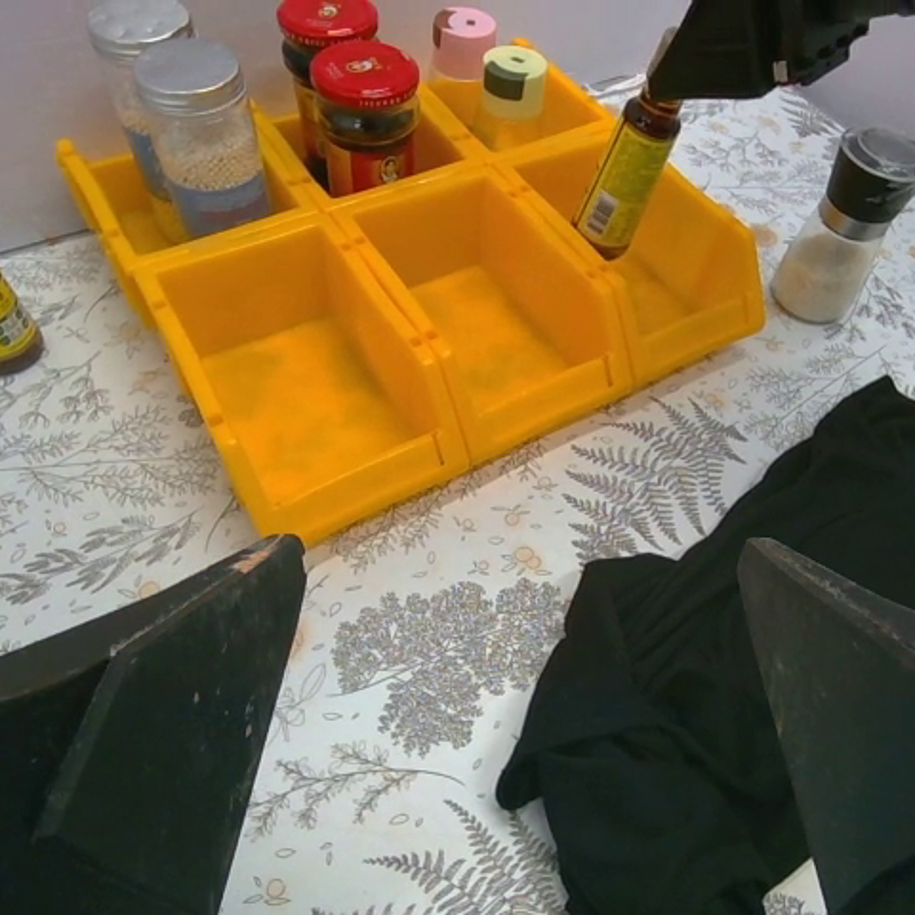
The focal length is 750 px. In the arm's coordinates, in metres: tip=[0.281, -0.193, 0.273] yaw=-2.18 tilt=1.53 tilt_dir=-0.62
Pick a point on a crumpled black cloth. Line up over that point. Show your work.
Crumpled black cloth: at (706, 633)
Where the gripper would land: (455, 827)
Error right in the image ~ 0.123 m
Error up in the image ~ 0.092 m
Image right, in the arm's axes = (cos(yaw), sin(yaw)) = (cos(-2.18), sin(-2.18)) = (-0.572, -0.820)
Image up, in the arm's axes = (-sin(yaw), cos(yaw)) = (0.820, -0.572)
Move = error right * image right + error up * image up = 0.123 * (-0.572, -0.820) + 0.092 * (0.820, -0.572) = (0.005, -0.153) m
Target = tip + move = (0.281, -0.193) + (0.005, -0.153) = (0.286, -0.346) m
Distance to move = sqrt(0.005**2 + (-0.153)**2) = 0.153 m
Lined up to begin with (within 0.02 m)? 0.153 >= 0.02, so no
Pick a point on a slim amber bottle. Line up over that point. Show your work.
Slim amber bottle: at (622, 176)
Where the gripper would land: (455, 827)
Error right in the image ~ 0.075 m
Error up in the image ~ 0.349 m
Image right, in the arm's axes = (cos(yaw), sin(yaw)) = (cos(-2.18), sin(-2.18)) = (-0.572, -0.820)
Image up, in the arm's axes = (-sin(yaw), cos(yaw)) = (0.820, -0.572)
Move = error right * image right + error up * image up = 0.075 * (-0.572, -0.820) + 0.349 * (0.820, -0.572) = (0.243, -0.261) m
Target = tip + move = (0.281, -0.193) + (0.243, -0.261) = (0.524, -0.454) m
Distance to move = sqrt(0.243**2 + (-0.261)**2) = 0.357 m
Lined up to begin with (within 0.02 m)? 0.357 >= 0.02, so no
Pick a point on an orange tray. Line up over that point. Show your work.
Orange tray: at (372, 412)
Where the gripper would land: (455, 827)
Error right in the image ~ -0.067 m
Error up in the image ~ 0.236 m
Image right, in the arm's axes = (cos(yaw), sin(yaw)) = (cos(-2.18), sin(-2.18)) = (-0.572, -0.820)
Image up, in the arm's axes = (-sin(yaw), cos(yaw)) = (0.820, -0.572)
Move = error right * image right + error up * image up = -0.067 * (-0.572, -0.820) + 0.236 * (0.820, -0.572) = (0.232, -0.080) m
Target = tip + move = (0.281, -0.193) + (0.232, -0.080) = (0.513, -0.273) m
Distance to move = sqrt(0.232**2 + (-0.080)**2) = 0.245 m
Lined up to begin with (within 0.02 m)? 0.245 >= 0.02, so no
